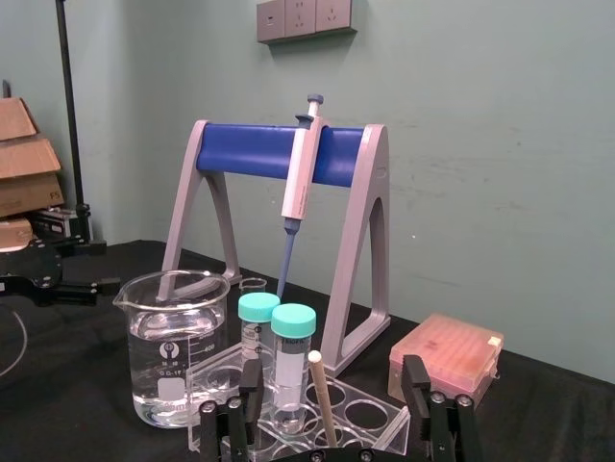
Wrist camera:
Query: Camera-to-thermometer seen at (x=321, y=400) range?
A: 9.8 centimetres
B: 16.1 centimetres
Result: B
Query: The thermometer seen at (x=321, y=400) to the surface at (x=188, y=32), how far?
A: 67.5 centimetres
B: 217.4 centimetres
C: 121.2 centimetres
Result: C
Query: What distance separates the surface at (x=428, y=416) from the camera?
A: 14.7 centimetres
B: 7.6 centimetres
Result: A
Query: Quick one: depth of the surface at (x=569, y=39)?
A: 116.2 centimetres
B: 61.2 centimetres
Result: B
